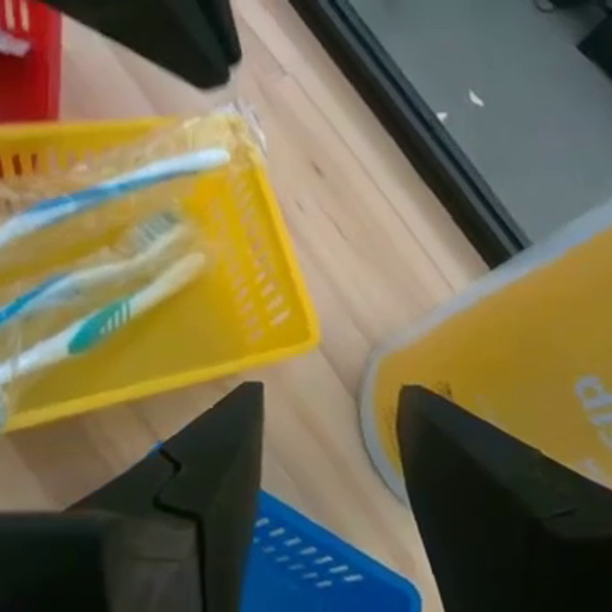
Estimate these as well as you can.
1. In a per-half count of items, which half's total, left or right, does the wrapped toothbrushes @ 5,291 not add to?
right
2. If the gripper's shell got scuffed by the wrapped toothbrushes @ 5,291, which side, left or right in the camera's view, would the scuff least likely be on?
right
